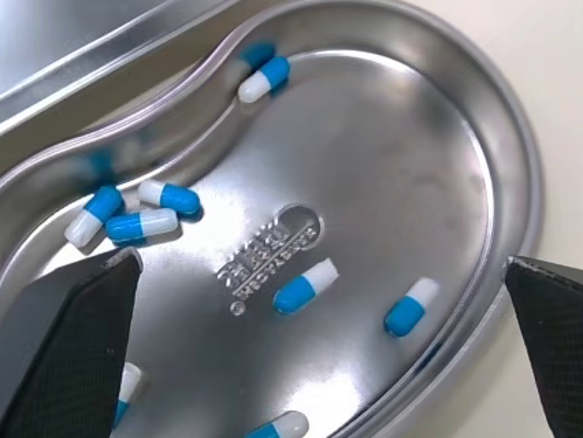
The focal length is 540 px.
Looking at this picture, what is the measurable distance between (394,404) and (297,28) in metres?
0.122

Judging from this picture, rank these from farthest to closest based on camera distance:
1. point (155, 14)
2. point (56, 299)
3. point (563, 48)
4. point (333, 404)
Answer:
point (563, 48) → point (155, 14) → point (333, 404) → point (56, 299)

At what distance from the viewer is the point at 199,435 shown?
0.459ft

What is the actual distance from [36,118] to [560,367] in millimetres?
145

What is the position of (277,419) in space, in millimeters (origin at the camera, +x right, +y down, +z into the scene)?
(-4, 54, 142)

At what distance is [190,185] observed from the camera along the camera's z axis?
166 mm

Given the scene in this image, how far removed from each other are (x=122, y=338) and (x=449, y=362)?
0.085 meters

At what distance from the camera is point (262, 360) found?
149mm

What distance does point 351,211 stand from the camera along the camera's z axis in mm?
168

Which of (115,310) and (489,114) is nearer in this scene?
(115,310)

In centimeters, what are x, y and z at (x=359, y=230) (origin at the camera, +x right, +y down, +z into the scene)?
(2.1, 0.4, 16.6)

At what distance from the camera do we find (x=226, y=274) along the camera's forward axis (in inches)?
6.21

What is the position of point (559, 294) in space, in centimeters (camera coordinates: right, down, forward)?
(4.3, 1.2, 8.5)

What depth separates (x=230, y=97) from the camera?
0.174 meters

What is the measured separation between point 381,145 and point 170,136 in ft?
0.222

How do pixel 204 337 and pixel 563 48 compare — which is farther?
pixel 563 48

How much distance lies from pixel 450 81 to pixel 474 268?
0.064 metres

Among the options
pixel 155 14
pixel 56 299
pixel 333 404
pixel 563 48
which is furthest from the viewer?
pixel 563 48

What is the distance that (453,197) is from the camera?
16.9 centimetres

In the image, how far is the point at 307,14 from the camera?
0.177m

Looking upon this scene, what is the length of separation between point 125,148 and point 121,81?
0.075 feet

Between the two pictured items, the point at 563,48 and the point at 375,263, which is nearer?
the point at 375,263

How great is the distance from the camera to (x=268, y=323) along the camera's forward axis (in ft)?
0.504
